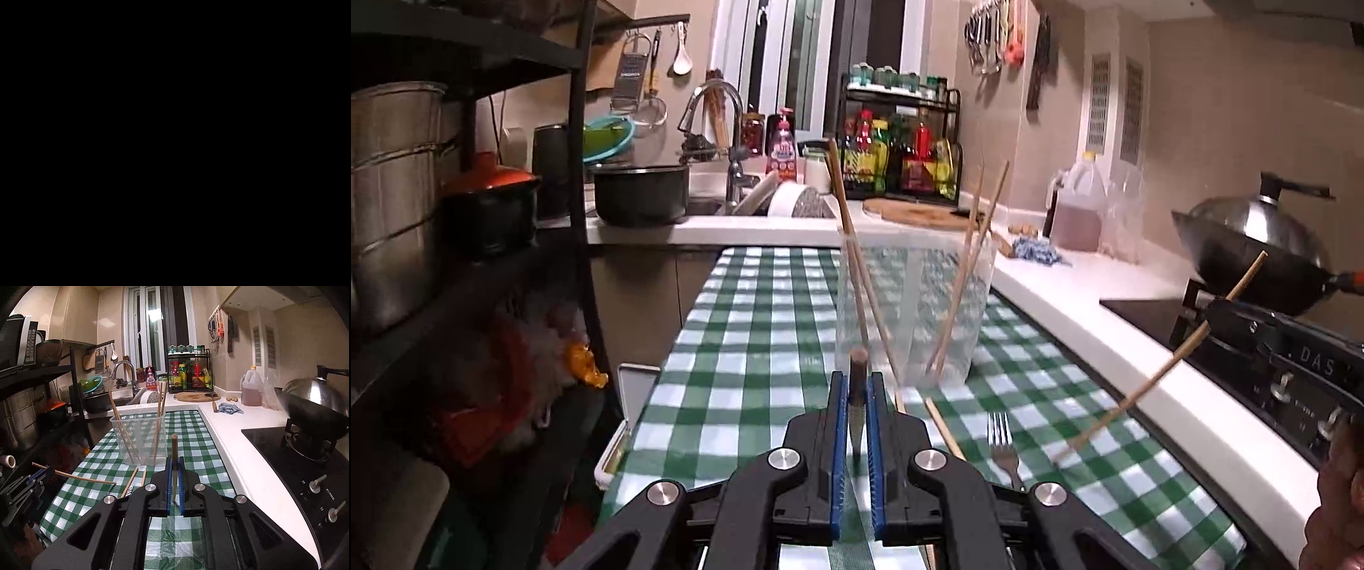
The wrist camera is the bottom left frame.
Query: Now determine: the container at column 140, row 439 or the oil jug at column 252, row 389, which is farther from the camera?
Result: oil jug
Query: What's the depth of the white counter at column 251, row 461 in this frame in centimeters? Roughly is fine. Number only.
Result: 29
Query: Is point column 185, row 485 at a shallower depth than point column 71, row 444? Answer yes or no.
Result: yes
Query: Tell me the distance from the camera to point column 153, row 401. (in centimeters) Roughly is fine. Number only.
Result: 98
Query: Roughly how far is the container at column 140, row 439 from the white counter at column 251, row 461 in the actual scene in centimeters? Roughly is fine. Number only.
Result: 30
Query: I need to know: is point column 119, row 491 over 40 cm from the camera? Answer yes or no.
Result: no
Query: I'd like the distance from the camera to point column 204, row 500. (in centimeters) Roughly is fine. Number only.
Result: 7
Query: whats closer to the camera point column 173, row 510 or point column 151, row 342
Result: point column 173, row 510
